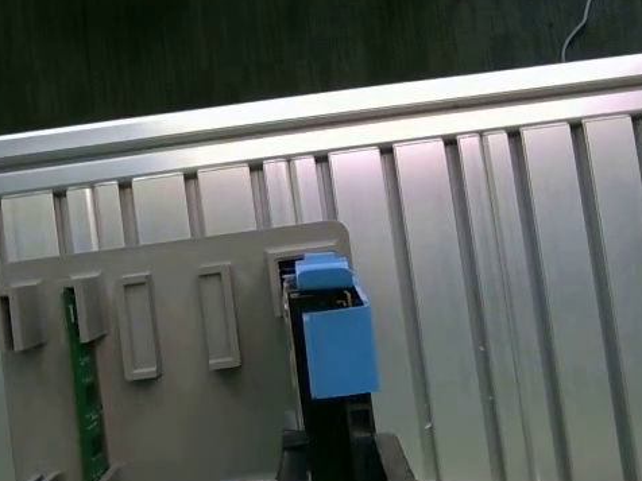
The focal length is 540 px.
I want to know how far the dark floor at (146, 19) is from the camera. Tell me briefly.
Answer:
The dark floor at (146, 19) lies at roughly 112.7 cm from the camera.
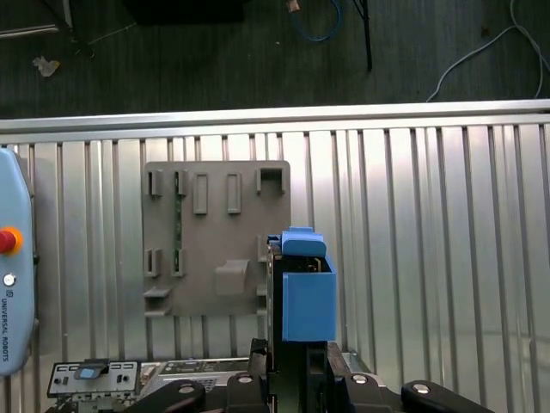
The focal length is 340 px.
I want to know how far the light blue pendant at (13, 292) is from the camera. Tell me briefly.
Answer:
The light blue pendant at (13, 292) lies at roughly 43.3 cm from the camera.
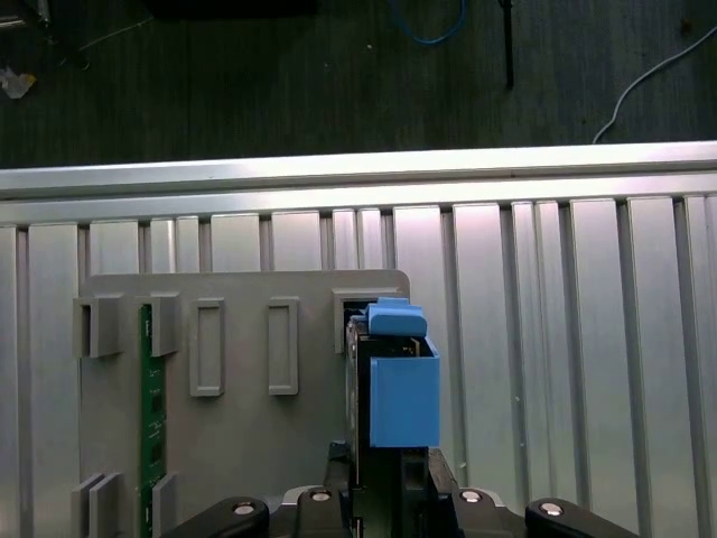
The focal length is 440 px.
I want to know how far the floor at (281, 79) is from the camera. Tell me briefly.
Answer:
The floor at (281, 79) lies at roughly 112.7 cm from the camera.
